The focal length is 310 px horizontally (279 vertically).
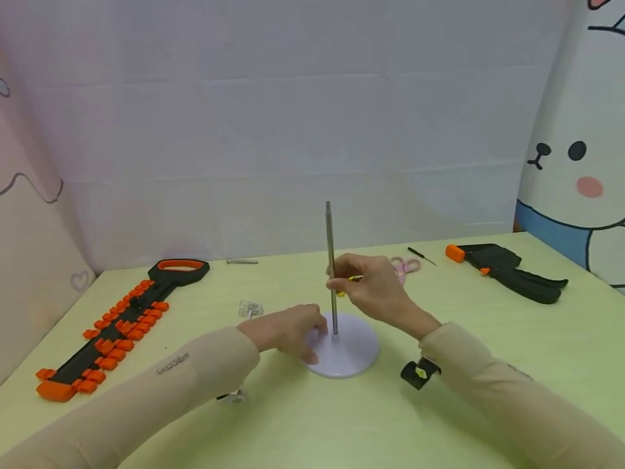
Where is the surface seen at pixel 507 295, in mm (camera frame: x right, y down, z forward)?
(333, 115, 543)

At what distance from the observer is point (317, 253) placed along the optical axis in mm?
719

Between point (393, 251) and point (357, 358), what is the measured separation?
0.310m

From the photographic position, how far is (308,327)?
41.1 centimetres

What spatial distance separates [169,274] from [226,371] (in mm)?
410

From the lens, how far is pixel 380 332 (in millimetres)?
498

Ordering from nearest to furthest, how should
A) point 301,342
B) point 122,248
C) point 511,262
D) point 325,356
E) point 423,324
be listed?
point 423,324
point 301,342
point 325,356
point 511,262
point 122,248

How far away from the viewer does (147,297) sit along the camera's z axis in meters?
0.588

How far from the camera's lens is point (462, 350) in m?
0.319

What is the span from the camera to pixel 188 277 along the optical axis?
0.653 metres

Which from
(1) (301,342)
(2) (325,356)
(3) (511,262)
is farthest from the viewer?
(3) (511,262)

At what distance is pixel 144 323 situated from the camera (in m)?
0.529

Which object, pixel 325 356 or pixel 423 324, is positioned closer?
pixel 423 324

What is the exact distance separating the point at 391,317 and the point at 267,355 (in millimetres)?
213

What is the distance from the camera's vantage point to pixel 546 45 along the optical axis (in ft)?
1.922

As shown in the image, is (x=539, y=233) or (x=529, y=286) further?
(x=539, y=233)

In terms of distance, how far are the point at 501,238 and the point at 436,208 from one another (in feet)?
0.575

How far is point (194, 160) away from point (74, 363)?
1.391 ft

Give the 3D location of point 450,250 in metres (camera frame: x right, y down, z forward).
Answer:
(0.284, 0.037, 0.652)

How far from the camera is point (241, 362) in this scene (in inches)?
12.71

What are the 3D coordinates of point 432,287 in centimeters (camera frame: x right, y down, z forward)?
(22.0, 10.7, 57.6)

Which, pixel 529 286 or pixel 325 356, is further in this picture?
pixel 529 286

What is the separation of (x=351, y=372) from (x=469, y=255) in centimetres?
37.2
